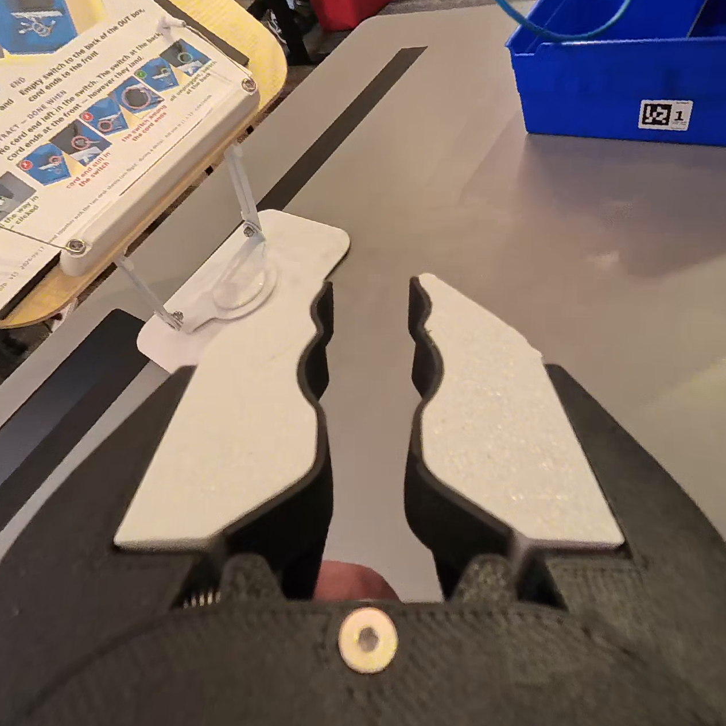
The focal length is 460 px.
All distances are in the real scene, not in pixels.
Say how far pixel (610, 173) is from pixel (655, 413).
Best guess: 24.8 cm.
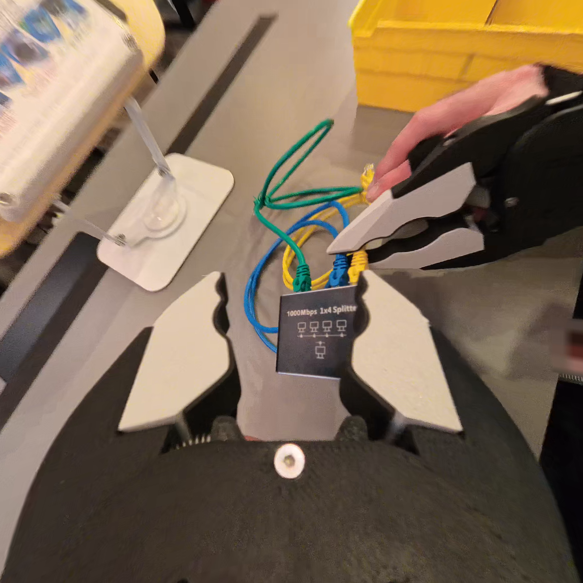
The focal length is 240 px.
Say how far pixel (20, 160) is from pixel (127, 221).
Best guess: 20.3 cm.
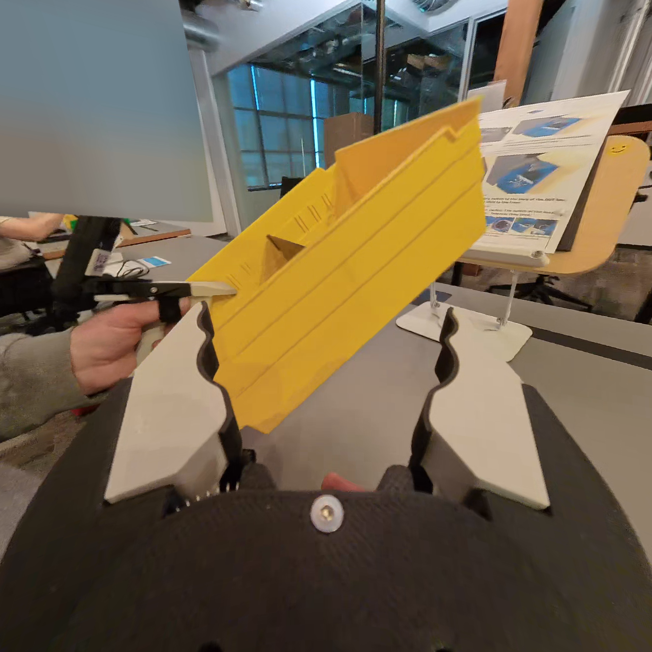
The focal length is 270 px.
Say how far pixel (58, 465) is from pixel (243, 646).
Best guess: 5.5 cm.
